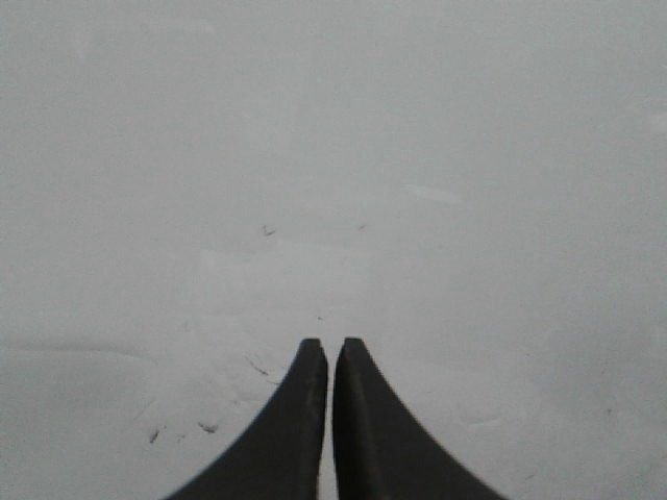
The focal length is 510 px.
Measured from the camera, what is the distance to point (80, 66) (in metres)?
0.139

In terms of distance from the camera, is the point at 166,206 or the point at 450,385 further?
the point at 450,385

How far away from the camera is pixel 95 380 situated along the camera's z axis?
15.6cm

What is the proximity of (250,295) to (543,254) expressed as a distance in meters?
0.105

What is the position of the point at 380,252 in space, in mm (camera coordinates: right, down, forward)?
(16, 8, 173)

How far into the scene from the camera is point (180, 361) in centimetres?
16.4

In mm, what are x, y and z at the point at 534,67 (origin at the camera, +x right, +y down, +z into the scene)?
(65, -52, 168)

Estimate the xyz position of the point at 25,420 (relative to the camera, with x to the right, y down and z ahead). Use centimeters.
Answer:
(-9.1, 5.7, 15.3)

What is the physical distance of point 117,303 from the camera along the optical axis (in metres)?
0.155

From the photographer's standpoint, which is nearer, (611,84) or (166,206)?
(166,206)

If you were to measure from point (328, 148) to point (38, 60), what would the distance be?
0.269ft

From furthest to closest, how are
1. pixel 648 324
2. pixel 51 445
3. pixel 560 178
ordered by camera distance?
1. pixel 648 324
2. pixel 560 178
3. pixel 51 445

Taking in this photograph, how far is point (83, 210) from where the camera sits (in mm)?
149

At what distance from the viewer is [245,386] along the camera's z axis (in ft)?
0.561

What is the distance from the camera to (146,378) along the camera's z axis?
162mm

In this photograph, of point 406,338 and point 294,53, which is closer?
point 294,53

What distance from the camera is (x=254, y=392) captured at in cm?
17.3

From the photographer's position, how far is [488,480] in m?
0.209

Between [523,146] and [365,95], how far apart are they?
58 mm

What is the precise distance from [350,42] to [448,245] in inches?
2.92

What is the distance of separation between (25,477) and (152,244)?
0.263ft

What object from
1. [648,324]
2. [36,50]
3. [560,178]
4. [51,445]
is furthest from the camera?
[648,324]

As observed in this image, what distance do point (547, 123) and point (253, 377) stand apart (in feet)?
0.427
